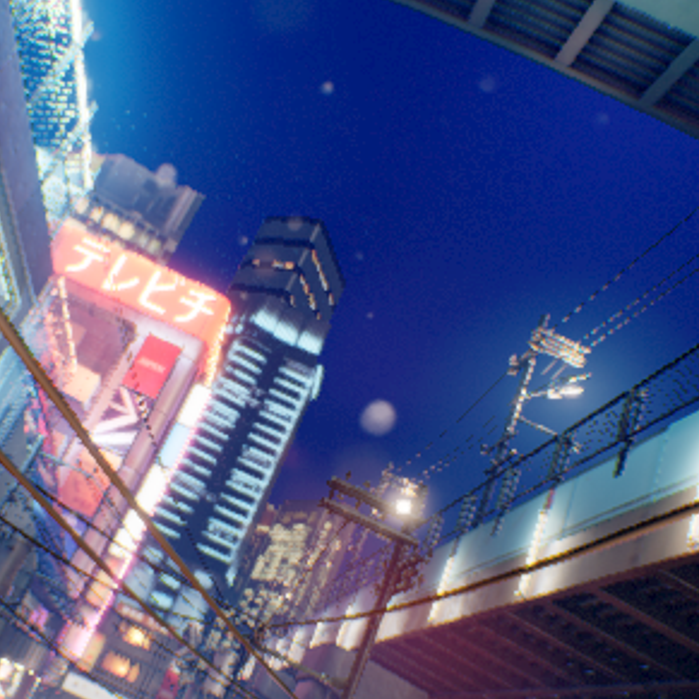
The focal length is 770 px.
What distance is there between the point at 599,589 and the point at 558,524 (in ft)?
6.64

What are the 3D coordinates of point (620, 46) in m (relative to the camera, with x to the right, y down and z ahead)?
(7.12, -8.04, 22.86)

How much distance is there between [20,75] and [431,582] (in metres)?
16.0

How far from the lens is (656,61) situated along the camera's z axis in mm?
22933

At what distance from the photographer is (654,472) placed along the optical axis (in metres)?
13.1

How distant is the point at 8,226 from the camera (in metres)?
15.0

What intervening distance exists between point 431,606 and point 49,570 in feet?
61.3

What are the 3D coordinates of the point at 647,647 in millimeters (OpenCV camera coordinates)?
(5650, 5872, 15297)

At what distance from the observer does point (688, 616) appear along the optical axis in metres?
13.8

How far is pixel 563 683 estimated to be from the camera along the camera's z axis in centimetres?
1942

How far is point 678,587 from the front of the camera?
12195 mm

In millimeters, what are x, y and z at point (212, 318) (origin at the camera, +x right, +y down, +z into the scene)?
(-10394, -2016, 55915)

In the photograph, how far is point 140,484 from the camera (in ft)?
164

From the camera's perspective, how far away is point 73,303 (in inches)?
2041

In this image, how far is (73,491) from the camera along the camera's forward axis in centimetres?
4693
